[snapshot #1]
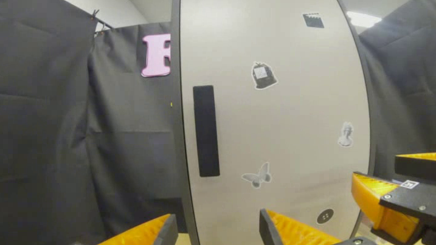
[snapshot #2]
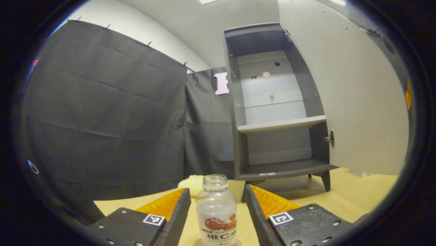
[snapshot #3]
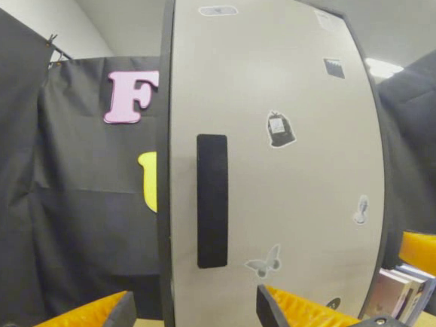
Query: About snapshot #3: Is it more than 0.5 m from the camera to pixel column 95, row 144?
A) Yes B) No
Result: A) Yes
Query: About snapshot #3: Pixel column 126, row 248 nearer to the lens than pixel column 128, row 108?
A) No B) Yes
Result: B) Yes
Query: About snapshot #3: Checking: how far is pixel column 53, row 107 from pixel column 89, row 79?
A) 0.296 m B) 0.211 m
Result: A) 0.296 m
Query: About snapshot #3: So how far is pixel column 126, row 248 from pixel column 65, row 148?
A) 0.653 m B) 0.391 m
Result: A) 0.653 m
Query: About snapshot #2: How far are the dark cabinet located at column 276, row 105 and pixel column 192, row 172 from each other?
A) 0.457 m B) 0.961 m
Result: B) 0.961 m
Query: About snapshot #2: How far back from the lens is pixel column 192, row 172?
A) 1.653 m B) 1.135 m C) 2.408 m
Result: B) 1.135 m
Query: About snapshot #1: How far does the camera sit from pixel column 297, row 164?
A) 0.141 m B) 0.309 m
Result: B) 0.309 m
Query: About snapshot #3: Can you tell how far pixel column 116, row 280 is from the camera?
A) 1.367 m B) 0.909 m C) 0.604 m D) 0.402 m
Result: B) 0.909 m
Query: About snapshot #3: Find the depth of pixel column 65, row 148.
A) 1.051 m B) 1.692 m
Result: A) 1.051 m
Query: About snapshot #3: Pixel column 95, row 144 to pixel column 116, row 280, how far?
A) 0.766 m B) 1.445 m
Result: A) 0.766 m
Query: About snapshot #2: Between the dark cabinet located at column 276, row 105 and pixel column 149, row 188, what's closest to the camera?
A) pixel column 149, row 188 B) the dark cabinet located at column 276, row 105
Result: B) the dark cabinet located at column 276, row 105
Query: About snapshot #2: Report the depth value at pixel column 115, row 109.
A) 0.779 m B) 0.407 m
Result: A) 0.779 m
